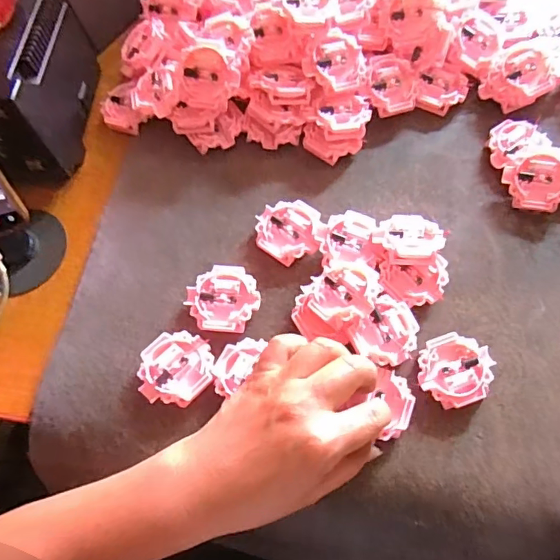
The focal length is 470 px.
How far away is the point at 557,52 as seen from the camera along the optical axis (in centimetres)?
44.3

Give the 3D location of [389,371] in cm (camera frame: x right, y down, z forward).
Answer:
(8.1, 6.8, 32.9)

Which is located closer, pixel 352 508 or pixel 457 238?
pixel 352 508

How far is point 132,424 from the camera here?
0.348 m

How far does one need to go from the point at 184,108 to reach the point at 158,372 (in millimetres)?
234

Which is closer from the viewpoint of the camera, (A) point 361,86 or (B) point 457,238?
(B) point 457,238

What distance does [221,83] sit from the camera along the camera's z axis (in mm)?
426

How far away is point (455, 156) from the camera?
423 millimetres

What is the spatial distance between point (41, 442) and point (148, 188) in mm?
223

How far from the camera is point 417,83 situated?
0.445m

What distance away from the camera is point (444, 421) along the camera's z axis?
0.318 m

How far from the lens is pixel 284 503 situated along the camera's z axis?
263mm

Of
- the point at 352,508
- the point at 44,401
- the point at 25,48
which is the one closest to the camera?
the point at 352,508

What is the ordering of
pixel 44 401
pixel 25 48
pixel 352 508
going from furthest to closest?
1. pixel 25 48
2. pixel 44 401
3. pixel 352 508

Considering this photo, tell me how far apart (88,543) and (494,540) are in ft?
0.852

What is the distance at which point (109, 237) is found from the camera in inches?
16.79

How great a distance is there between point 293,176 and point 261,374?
0.678ft

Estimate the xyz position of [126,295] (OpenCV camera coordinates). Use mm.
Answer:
(-119, 17, 396)

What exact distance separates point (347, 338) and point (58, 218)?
0.280 metres

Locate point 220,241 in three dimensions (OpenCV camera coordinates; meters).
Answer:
(-0.046, -0.028, 0.408)

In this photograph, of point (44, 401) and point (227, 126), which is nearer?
point (44, 401)

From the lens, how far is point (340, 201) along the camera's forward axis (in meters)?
0.415

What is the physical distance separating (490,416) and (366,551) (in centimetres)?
13.4
